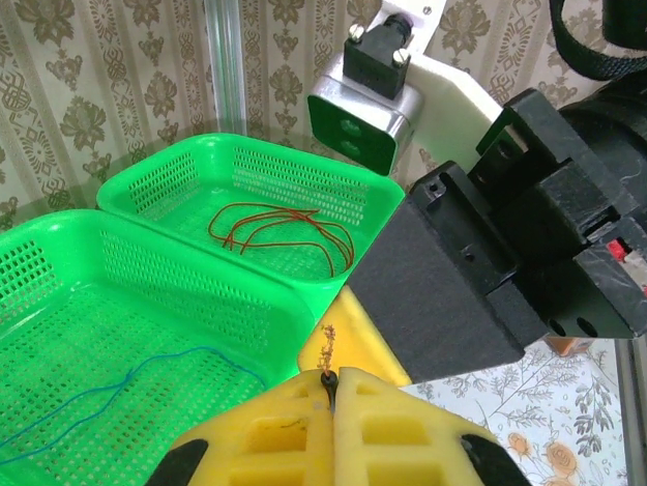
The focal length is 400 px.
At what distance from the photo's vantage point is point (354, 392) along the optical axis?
0.081 m

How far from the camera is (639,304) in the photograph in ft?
0.312

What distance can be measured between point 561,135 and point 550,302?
0.047 m

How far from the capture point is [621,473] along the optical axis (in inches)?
14.73

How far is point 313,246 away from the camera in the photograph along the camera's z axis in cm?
60.7

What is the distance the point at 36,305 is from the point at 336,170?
1.404ft

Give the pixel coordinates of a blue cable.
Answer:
(96, 391)

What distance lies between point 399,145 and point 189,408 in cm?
35.6

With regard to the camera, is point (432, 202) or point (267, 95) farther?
point (267, 95)

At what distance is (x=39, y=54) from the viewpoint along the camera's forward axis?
0.471m

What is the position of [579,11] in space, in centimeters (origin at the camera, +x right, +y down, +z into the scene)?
(30.8, -27.8, 47.9)

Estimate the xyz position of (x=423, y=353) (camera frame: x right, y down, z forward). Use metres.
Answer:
(0.029, 0.032, 0.116)

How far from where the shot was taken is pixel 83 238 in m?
0.492

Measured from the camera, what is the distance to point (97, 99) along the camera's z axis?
0.551 m

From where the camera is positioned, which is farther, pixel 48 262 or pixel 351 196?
pixel 351 196

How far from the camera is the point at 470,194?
4.96 inches

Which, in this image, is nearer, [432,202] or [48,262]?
[432,202]
